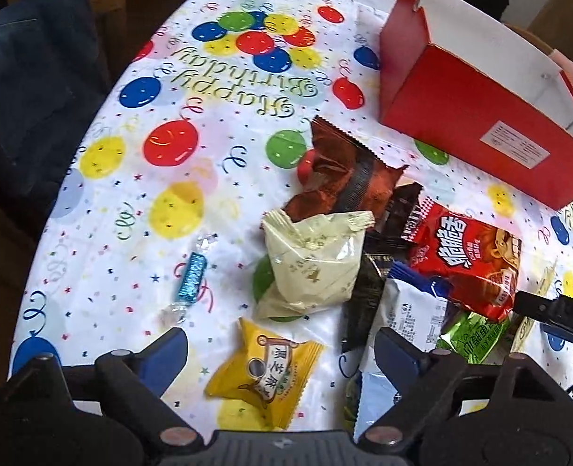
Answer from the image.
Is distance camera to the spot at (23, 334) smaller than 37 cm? Yes
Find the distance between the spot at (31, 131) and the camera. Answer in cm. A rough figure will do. Maybe 35 cm.
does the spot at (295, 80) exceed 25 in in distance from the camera No
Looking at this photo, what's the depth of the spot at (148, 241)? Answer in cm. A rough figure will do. Close to 23 cm.
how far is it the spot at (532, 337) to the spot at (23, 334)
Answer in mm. It's about 427 mm.
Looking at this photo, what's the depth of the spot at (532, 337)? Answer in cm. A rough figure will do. Close to 27 cm.
